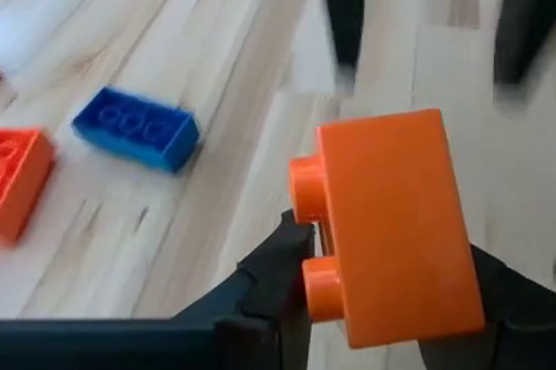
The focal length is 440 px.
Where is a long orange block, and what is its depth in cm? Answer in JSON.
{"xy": [389, 281], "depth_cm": 6.1}
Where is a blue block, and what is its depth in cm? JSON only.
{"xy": [146, 131], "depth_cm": 24.2}
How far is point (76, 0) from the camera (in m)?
0.36
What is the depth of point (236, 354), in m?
0.04
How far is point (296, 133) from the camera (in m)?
0.27
